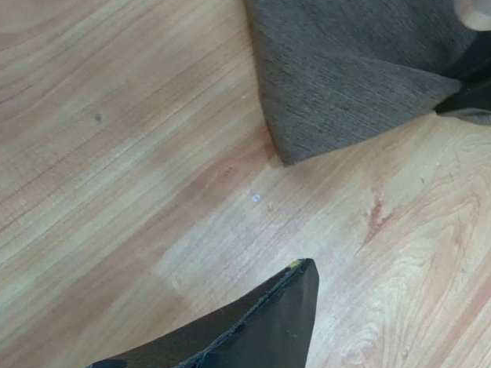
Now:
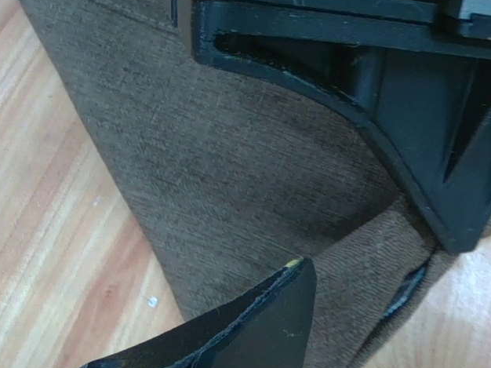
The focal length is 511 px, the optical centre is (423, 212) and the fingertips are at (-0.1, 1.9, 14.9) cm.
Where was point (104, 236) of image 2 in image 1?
[242, 125]
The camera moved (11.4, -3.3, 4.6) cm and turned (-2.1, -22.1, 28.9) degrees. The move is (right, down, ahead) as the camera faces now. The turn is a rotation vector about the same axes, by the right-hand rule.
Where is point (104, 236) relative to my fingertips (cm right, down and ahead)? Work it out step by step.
In image 1: (242, 125)
Lens distortion: small
Corrected for the turn = (242, 125) rotated by (2.1, 22.1, -28.9) degrees = (416, 158)
Shift in x = 416 - 104 = 312 px
Pixels from centre = 416 - 423 = -7 px
Depth = (focal length * move right - pixels from centre * move ahead) / shift = (511 * 11.4 - (-7) * 4.6) / 312 = (5825.4 - (-32.2)) / 312 = 5857.6 / 312 = 18.8 cm
Right of the camera ~ -11.9 cm
Down from the camera ~ 0.9 cm
From the fingertips = (right, down, depth) - fingertips = (-11.9, 0.9, 18.8) - (-0.1, 1.9, 14.9) = (-11.8, -1.0, 3.9) cm
Between the fingers? no
